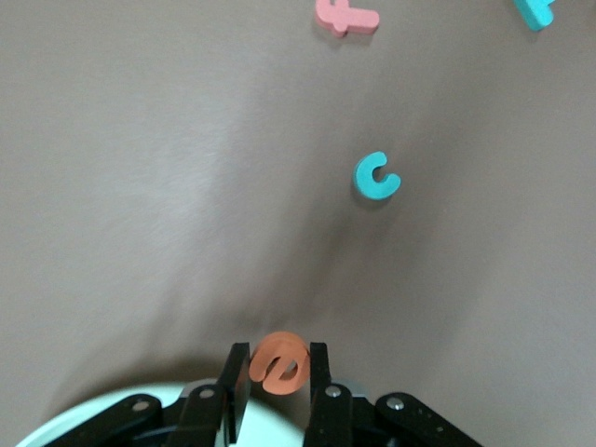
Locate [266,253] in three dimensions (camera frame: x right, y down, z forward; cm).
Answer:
(-1.9, 1.4, 20.0)

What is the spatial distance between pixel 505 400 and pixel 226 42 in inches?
10.52

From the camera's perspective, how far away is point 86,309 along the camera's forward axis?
0.194 metres

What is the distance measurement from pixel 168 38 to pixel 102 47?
33 millimetres

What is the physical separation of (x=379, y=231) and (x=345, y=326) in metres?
0.058

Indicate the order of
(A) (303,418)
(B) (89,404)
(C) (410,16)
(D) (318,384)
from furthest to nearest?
(A) (303,418) → (C) (410,16) → (B) (89,404) → (D) (318,384)

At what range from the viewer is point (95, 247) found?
19.1cm

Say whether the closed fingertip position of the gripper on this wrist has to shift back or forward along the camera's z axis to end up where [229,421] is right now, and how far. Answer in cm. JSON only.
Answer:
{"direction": "back", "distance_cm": 4.0}

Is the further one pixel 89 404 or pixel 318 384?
pixel 89 404

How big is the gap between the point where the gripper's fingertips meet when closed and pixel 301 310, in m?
0.045

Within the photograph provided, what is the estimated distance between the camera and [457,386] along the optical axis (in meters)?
0.221

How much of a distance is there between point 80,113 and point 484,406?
11.32 inches

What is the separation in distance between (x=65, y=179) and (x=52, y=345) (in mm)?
91

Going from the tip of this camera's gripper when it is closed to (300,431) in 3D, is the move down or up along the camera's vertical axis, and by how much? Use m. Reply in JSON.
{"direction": "down", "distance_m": 0.059}

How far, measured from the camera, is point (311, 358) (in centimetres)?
14.3

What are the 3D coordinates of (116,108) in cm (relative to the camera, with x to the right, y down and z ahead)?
(-9.4, -6.1, 18.4)

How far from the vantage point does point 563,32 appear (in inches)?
7.90

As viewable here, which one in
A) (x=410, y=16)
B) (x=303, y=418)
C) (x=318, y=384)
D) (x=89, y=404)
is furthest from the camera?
(x=303, y=418)

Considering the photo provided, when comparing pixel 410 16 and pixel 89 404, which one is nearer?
pixel 89 404

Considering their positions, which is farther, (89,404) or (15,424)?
(15,424)

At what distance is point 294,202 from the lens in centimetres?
19.8

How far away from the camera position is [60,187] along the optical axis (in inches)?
7.31

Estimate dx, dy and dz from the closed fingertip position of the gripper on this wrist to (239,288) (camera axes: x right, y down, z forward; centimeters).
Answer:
(-2.4, -2.9, 3.6)

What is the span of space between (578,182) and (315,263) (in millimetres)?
164

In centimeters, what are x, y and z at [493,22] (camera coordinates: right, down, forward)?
(10.6, -11.3, 19.6)

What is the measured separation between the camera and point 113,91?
0.183 m

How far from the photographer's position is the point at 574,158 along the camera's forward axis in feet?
0.690
